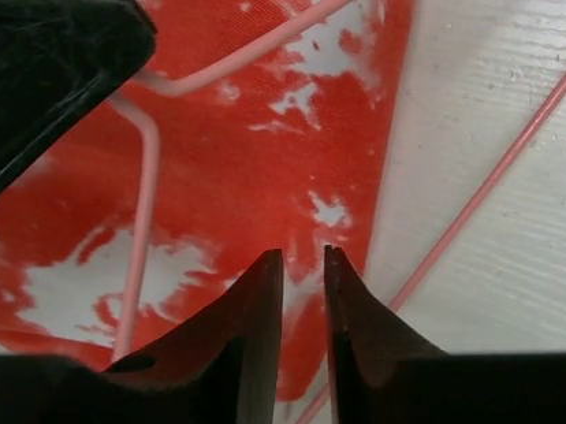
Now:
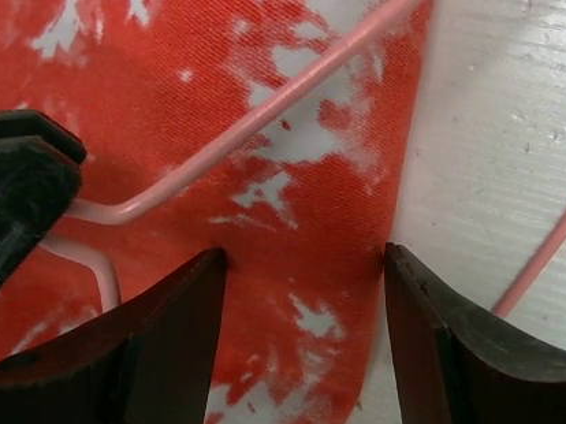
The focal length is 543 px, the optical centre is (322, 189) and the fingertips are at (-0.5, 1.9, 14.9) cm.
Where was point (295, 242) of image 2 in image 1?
[317, 141]
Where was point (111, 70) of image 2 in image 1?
[182, 8]
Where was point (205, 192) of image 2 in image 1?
[250, 100]
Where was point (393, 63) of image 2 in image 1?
[391, 11]
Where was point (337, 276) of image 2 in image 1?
[347, 172]
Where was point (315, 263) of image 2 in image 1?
[331, 160]
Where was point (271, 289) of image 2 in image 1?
[295, 185]
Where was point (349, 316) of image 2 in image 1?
[356, 207]
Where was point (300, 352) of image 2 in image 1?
[315, 241]
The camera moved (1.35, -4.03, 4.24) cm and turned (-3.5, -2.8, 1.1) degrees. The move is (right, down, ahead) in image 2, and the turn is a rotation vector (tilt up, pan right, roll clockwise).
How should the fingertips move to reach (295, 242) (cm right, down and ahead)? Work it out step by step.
Match in image 1: (317, 141)
Lens distortion: small
Without the rotation = (317, 141) rotated by (3.5, 2.8, -1.1) degrees = (342, 107)
Shift in y = 107 - 242 = -135 px
Pixels from centre = 107 - 189 = -82 px
Depth = (focal length * move down - pixels from centre * move ahead) / shift = (543 * (-4.03) - (-82) * 4.24) / (-135) = (-2188.29 - (-347.68)) / (-135) = -1840.61 / (-135) = 13.6 cm
Right of the camera = (x - centre x) * depth / focal length = (295 - 322) * 13.6 / 543 = -0.7 cm
Down from the camera = (y - centre y) * depth / focal length = (242 - 189) * 13.6 / 543 = 1.3 cm
From the fingertips = (right, down, depth) - fingertips = (-0.7, 1.3, 13.6) - (-0.5, 1.9, 14.9) = (-0.2, -0.6, -1.3) cm
Between the fingers? maybe
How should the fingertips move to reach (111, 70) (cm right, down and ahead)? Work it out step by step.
Match in image 1: (182, 8)
Lens distortion: small
Without the rotation = (182, 8) rotated by (3.5, 2.8, -1.1) degrees = (203, -25)
Shift in y = -25 - 70 = -95 px
Pixels from centre = -25 - 189 = -214 px
Depth = (focal length * move down - pixels from centre * move ahead) / shift = (543 * (-4.03) - (-214) * 4.24) / (-95) = (-2188.29 - (-907.36)) / (-95) = -1280.93 / (-95) = 13.5 cm
Right of the camera = (x - centre x) * depth / focal length = (111 - 322) * 13.5 / 543 = -5.2 cm
Down from the camera = (y - centre y) * depth / focal length = (70 - 189) * 13.5 / 543 = -3.0 cm
From the fingertips = (right, down, depth) - fingertips = (-5.2, -3.0, 13.5) - (-0.5, 1.9, 14.9) = (-4.7, -4.9, -1.4) cm
Between the fingers? no
